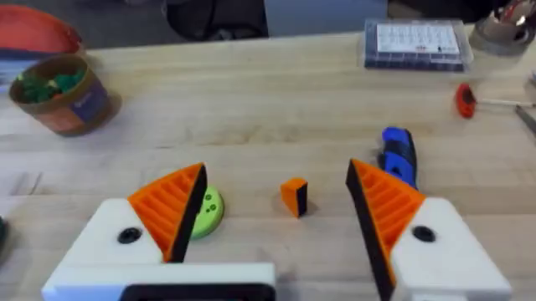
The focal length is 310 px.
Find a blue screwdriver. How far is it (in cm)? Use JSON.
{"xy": [399, 154], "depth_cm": 45.1}
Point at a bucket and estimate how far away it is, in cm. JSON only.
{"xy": [58, 94], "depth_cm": 55.5}
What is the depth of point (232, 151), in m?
0.529
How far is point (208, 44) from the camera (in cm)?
72.2
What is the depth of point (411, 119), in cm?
53.2
